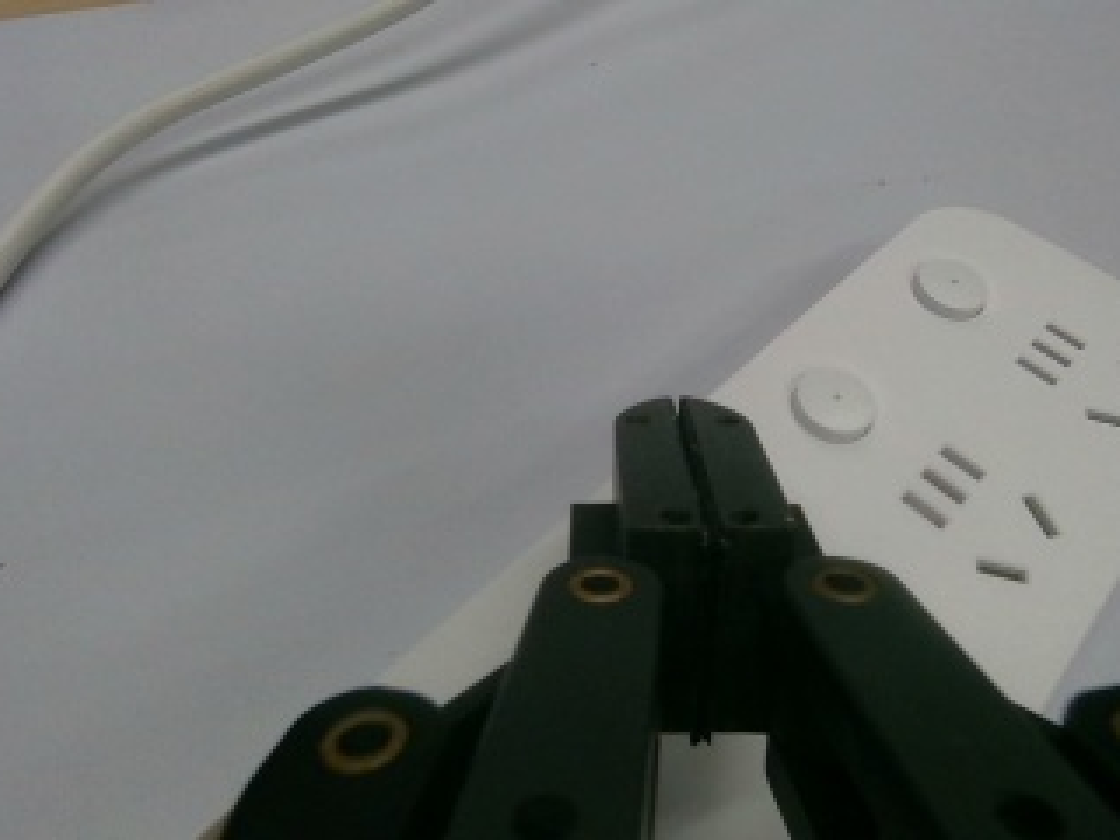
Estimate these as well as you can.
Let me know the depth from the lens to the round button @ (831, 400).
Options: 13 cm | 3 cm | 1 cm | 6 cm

13 cm

